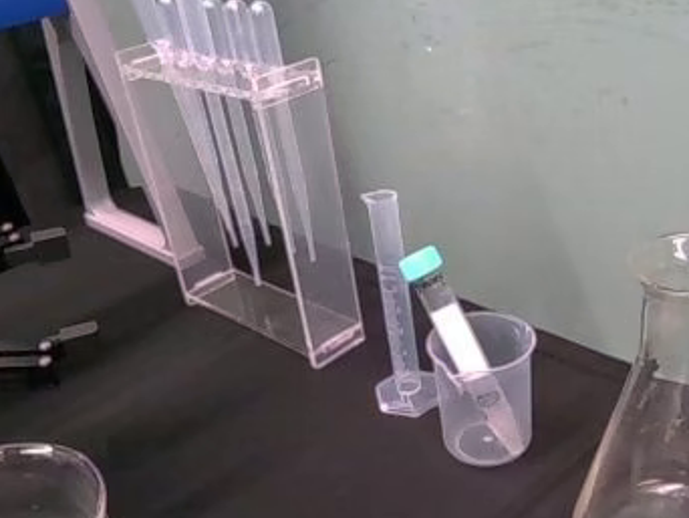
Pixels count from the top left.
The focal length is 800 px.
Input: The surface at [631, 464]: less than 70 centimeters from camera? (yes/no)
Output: yes
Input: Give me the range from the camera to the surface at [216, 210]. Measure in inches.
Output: Looks like 24.5 inches.
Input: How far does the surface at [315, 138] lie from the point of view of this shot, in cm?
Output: 48.0 centimeters from the camera.
